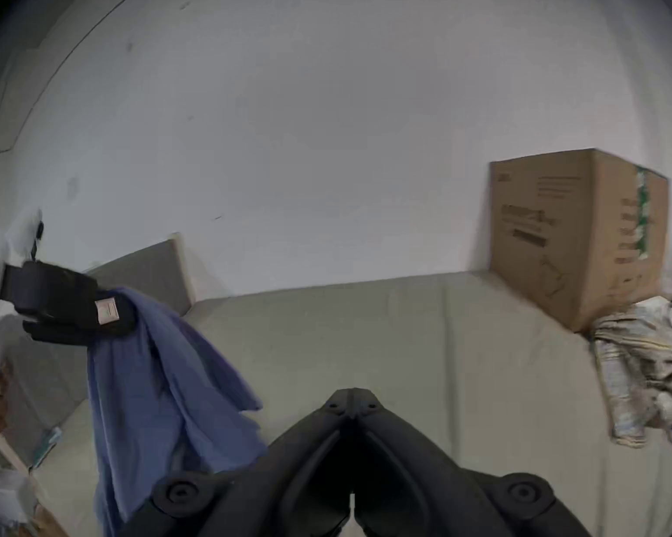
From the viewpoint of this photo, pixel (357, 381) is 48.5 centimeters away.
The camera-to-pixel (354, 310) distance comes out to 82.1 centimeters.
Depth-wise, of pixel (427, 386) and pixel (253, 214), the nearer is pixel (427, 386).
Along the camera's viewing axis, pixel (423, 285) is 93.1 centimeters out.
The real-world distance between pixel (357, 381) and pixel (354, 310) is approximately 35.0 centimeters.
